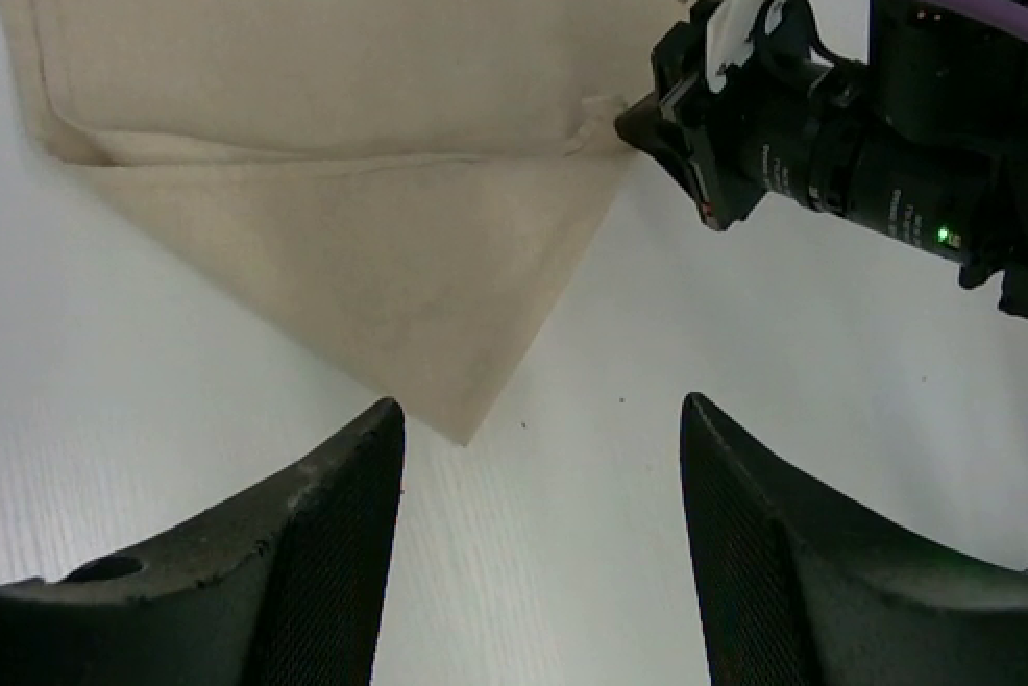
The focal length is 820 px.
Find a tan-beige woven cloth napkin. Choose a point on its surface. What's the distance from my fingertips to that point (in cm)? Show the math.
Where the fingertips would meet: at (534, 404), depth ≈ 14.9 cm
Tan-beige woven cloth napkin: at (349, 94), depth ≈ 45.1 cm
Forward = object depth - fingertip depth = 45.1 - 14.9 = 30.2 cm
Right of the fingertips ≈ -10.6 cm
Down from the fingertips ≈ -13.3 cm
Distance = sqrt(forward^2 + right^2 + down^2) = sqrt(30.2^2 + (-10.6)^2 + (-13.3)^2) = 34.7 cm
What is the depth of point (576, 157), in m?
0.50
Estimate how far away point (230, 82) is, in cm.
42.8
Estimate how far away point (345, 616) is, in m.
0.10
